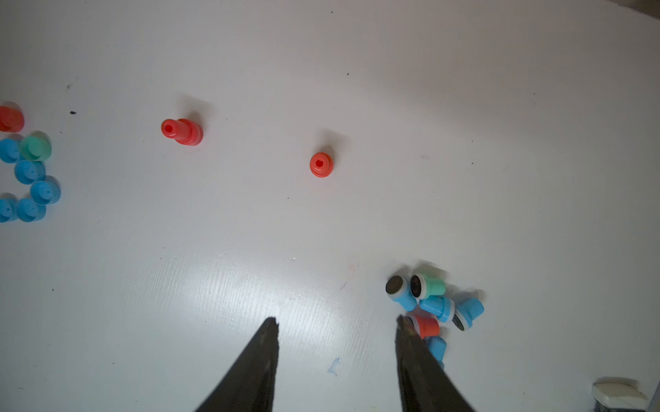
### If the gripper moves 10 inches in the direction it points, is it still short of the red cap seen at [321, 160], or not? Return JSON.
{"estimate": false}

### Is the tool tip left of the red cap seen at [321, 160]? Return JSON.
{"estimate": false}

